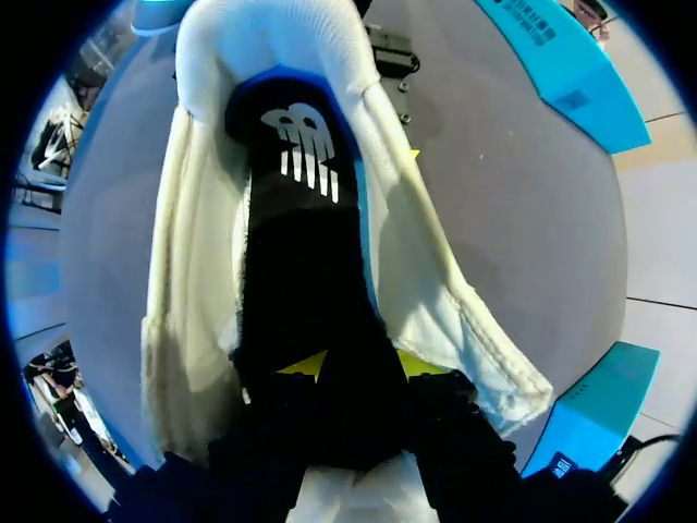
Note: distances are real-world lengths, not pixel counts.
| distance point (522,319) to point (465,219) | 0.11 m. |
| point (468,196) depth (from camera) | 0.15 m. |
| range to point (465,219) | 0.15 m. |
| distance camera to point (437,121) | 0.14 m. |
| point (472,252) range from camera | 0.15 m. |
